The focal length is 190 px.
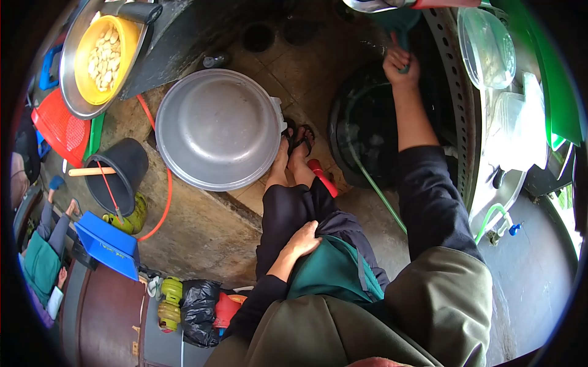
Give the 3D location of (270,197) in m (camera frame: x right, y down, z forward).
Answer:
(-0.095, 0.028, 0.620)

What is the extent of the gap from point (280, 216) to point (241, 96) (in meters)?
0.515

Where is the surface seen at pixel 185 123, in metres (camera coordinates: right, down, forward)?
(-0.499, -0.286, 0.680)

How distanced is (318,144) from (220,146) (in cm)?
48.1

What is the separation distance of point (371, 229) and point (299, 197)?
46.3cm

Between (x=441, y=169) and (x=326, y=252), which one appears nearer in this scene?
(x=441, y=169)

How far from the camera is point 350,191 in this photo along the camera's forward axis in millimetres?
1069

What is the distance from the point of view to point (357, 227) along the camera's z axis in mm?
531

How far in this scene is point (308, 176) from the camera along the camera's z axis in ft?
2.498

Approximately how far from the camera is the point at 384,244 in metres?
0.771

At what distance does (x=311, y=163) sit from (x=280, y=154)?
203mm

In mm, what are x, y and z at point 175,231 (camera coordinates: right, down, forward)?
(-809, 280, 1012)

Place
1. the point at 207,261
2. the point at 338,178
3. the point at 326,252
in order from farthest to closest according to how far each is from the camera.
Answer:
the point at 207,261, the point at 338,178, the point at 326,252

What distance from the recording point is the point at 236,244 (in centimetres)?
115.6

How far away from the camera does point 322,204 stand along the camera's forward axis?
614 mm

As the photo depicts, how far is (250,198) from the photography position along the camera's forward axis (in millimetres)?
1068

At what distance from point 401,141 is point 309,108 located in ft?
1.898

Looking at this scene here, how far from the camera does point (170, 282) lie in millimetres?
1300

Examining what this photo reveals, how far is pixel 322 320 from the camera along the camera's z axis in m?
0.155

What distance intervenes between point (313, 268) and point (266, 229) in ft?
0.714

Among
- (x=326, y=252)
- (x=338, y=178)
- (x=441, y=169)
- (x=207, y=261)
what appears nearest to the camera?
(x=441, y=169)

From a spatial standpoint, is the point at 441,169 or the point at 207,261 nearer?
the point at 441,169
